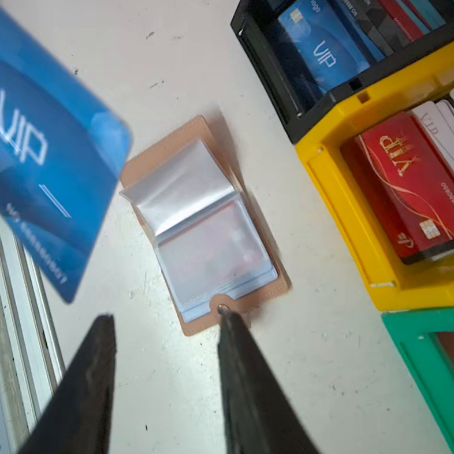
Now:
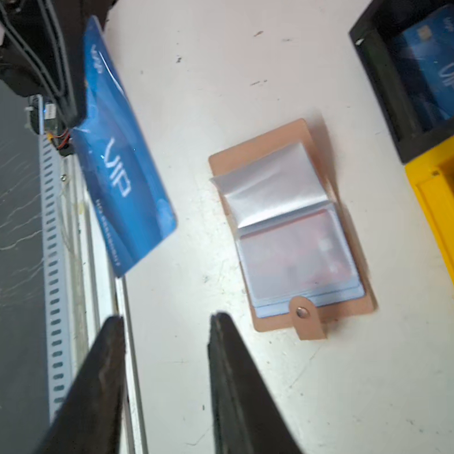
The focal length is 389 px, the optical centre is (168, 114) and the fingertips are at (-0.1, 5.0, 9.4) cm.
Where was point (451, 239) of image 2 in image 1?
[342, 208]
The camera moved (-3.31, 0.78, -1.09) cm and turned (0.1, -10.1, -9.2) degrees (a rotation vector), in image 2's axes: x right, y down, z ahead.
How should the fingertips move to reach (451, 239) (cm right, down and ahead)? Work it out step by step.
Match in image 1: (342, 208)
Lens distortion: small
With the camera's turn undone = (342, 208) rotated by (-0.1, 10.1, 9.2) degrees = (412, 253)
Disparity in x = 412 − 451 = -39 px
Pixels from centre = 412 − 168 = 244 px
Depth = (focal length × move right − pixels from centre × move ahead) / disparity = (389 × (-3.31) − 244 × (-1.09)) / (-39) = (-1287.59 − (-265.96)) / (-39) = -1021.63 / (-39) = 26.2 cm
Right of the camera ≈ 19.2 cm
Down from the camera ≈ 8.0 cm
From the fingertips = (right, down, depth) − fingertips = (19.2, 8.0, 26.2) − (-0.1, 5.0, 9.4) = (19.3, 3.0, 16.8) cm
If I closed now, would that point be between the fingertips? no
